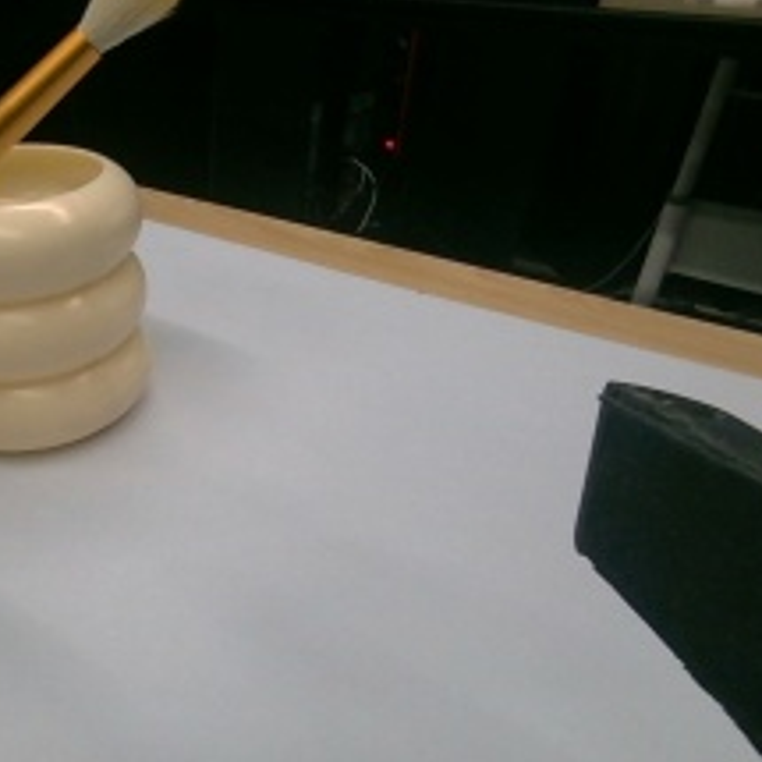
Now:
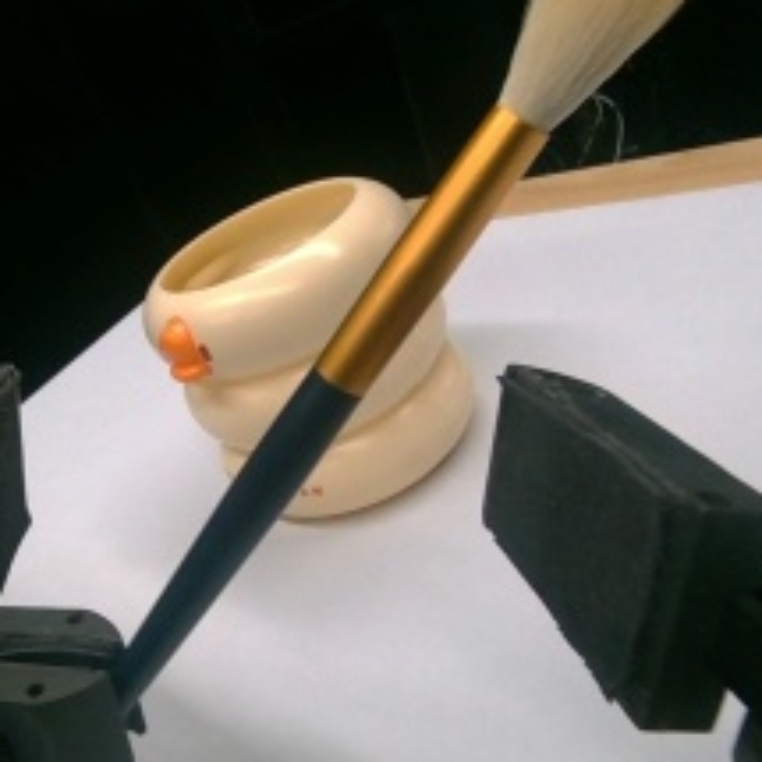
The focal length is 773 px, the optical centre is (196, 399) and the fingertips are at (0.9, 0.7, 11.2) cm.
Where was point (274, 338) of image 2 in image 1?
out of view
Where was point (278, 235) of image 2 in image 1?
[20, 182]
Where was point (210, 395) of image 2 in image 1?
out of view
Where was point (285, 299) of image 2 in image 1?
[6, 243]
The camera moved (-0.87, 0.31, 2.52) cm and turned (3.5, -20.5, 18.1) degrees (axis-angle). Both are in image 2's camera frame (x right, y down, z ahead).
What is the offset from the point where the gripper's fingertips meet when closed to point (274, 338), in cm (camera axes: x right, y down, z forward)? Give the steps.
Same point in image 1: out of view, so can't triangulate
Depth: about 24.0 cm
Right of the camera = (x - centre x) * depth / focal length = (274 - 196) * 24.0 / 773 = 2.4 cm
Down from the camera = (y - centre y) * depth / focal length = (338 - 399) * 24.0 / 773 = -1.9 cm
Offset = (right, down, depth) - fingertips = (2.4, -1.9, 24.0) - (0.9, 0.7, 11.2) = (1.5, -2.6, 12.8) cm
Is that point where the fingertips would close? no
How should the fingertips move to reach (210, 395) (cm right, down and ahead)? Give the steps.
Same point in image 1: out of view, so can't triangulate
Depth: about 26.7 cm
Right of the camera = (x - centre x) * depth / focal length = (210 - 196) * 26.7 / 773 = 0.5 cm
Down from the camera = (y - centre y) * depth / focal length = (395 - 399) * 26.7 / 773 = -0.1 cm
Offset = (right, down, depth) - fingertips = (0.5, -0.1, 26.7) - (0.9, 0.7, 11.2) = (-0.4, -0.8, 15.5) cm
Is that point where the fingertips would close? no
